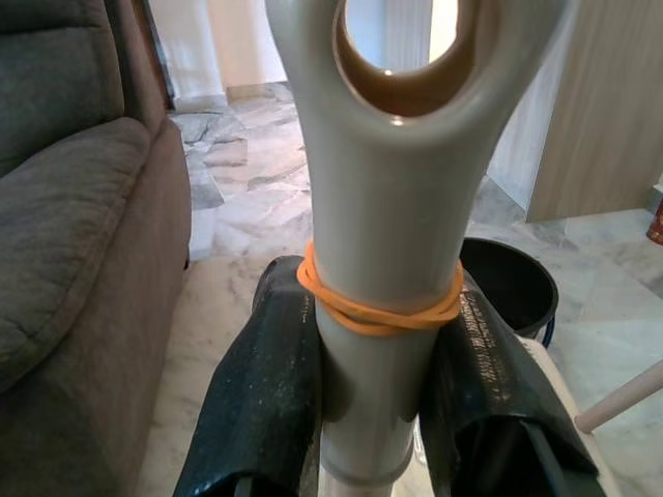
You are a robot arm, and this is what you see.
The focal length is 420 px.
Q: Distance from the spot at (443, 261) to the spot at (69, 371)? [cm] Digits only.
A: 59.6
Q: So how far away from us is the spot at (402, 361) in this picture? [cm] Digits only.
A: 6.5
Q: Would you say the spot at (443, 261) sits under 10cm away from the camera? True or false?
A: True
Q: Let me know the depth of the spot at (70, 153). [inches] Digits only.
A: 32.3
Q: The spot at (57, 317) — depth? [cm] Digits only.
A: 49.8
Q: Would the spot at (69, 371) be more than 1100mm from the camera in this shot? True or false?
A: False
